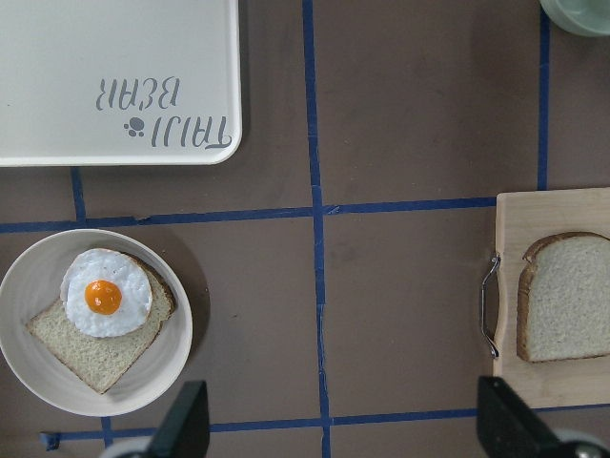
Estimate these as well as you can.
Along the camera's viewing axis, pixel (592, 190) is 46 centimeters out.
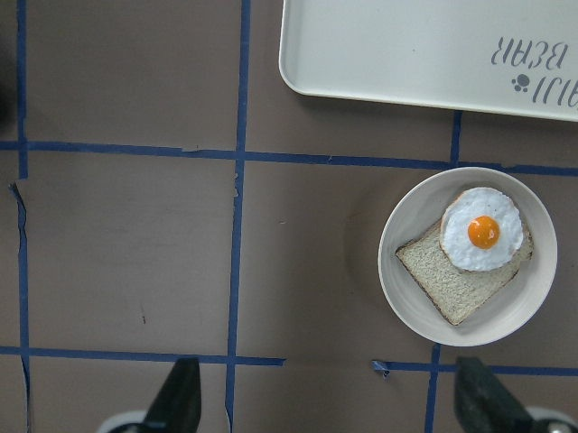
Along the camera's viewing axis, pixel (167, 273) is 48 centimeters out.
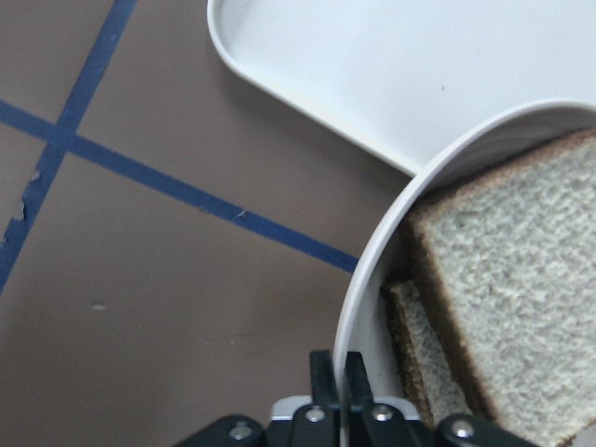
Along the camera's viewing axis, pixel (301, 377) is 27 centimeters out.
